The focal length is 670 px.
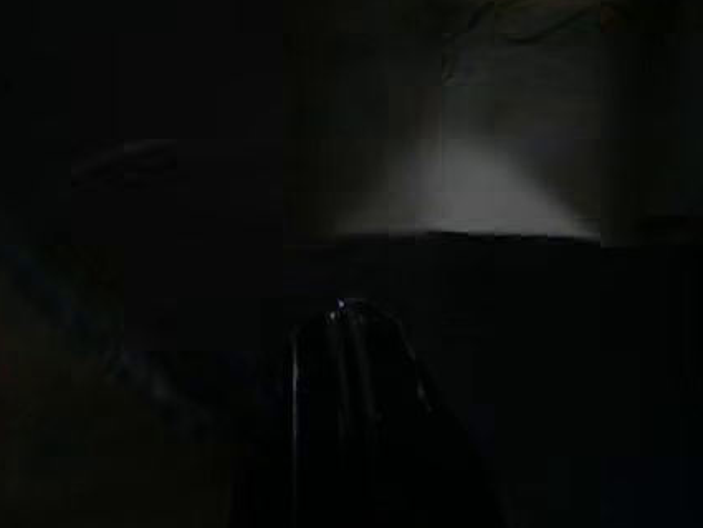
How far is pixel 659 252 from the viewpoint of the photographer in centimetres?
107.3

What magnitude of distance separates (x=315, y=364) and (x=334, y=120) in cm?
85.3

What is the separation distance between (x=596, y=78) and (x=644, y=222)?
0.803 feet

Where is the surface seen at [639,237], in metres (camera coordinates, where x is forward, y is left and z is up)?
(1.071, -0.440, 0.044)

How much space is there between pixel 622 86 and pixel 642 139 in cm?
8.1

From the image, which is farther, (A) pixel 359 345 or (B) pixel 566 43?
(B) pixel 566 43

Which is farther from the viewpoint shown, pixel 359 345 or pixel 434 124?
pixel 434 124

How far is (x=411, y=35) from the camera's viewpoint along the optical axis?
3.011 feet

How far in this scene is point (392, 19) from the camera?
895mm

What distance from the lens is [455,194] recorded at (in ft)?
3.638

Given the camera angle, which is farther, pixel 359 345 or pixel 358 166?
pixel 358 166

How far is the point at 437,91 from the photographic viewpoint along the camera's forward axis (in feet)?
3.242

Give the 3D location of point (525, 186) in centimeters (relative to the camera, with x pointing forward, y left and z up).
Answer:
(109.0, -27.5, 12.7)

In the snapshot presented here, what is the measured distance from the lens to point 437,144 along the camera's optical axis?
41.06 inches

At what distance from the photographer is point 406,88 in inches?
37.69

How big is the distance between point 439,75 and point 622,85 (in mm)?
250

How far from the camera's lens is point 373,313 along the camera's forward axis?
0.105 meters

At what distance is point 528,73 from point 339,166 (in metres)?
0.302

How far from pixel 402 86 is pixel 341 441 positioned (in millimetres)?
919

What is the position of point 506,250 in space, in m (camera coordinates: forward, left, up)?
(1.137, -0.255, 0.025)

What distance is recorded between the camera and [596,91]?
3.163 feet
